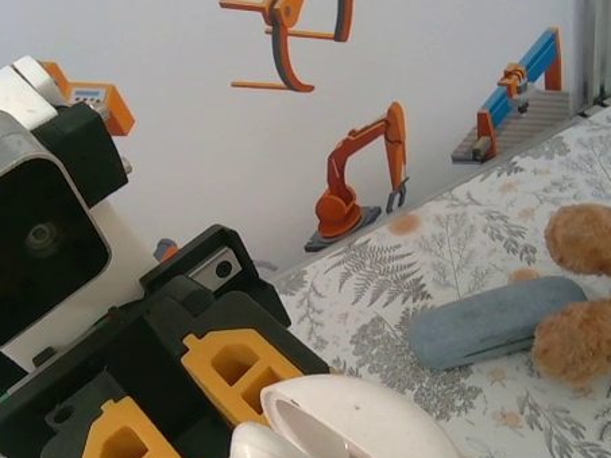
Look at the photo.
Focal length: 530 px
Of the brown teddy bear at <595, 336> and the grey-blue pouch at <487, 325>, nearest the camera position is the brown teddy bear.
